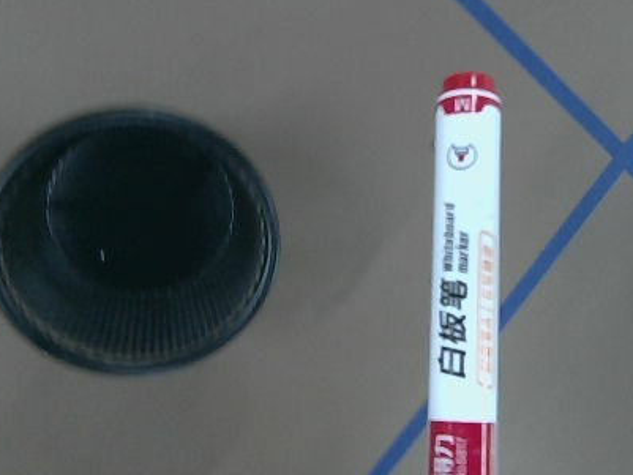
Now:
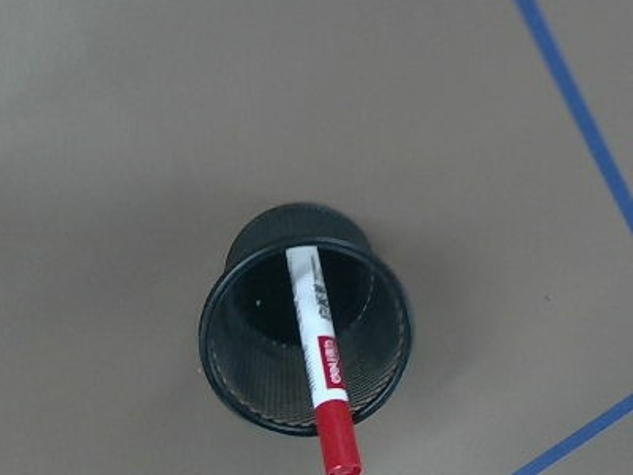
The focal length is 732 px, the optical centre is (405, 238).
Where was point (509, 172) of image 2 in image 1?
[337, 7]
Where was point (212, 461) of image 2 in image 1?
[109, 461]
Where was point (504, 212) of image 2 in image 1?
[348, 56]
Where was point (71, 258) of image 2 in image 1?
out of view
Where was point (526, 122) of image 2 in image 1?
out of view
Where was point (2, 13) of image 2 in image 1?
out of view
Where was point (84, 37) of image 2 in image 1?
out of view
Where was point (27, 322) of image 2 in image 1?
out of view
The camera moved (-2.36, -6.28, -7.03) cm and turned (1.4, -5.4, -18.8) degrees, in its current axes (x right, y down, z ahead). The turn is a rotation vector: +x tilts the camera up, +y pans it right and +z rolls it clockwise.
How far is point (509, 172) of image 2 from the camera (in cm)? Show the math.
Match in image 1: (337, 7)
Lens distortion: small
With the camera's turn undone = (337, 7) rotated by (-1.4, 5.4, 18.8) degrees = (480, 28)
Shift in y = 28 - 172 = -144 px
Pixels from centre = 28 - 238 = -210 px
Depth = (focal length * move down - pixels from centre * move ahead) / shift = (732 * (-6.28) - (-210) * (-7.03)) / (-144) = (-4596.96 - 1476.3) / (-144) = -6073.26 / (-144) = 42.2 cm
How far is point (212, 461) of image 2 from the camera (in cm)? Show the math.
Match in image 1: (109, 461)
Lens distortion: small
With the camera's turn undone = (109, 461) rotated by (-1.4, 5.4, 18.8) degrees = (128, 378)
Shift in x = 128 - 212 = -84 px
Pixels from centre = 128 - 405 = -277 px
Depth = (focal length * move right - pixels from centre * move ahead) / shift = (732 * (-2.36) - (-277) * (-7.03)) / (-84) = (-1727.52 - 1947.31) / (-84) = -3674.83 / (-84) = 43.7 cm
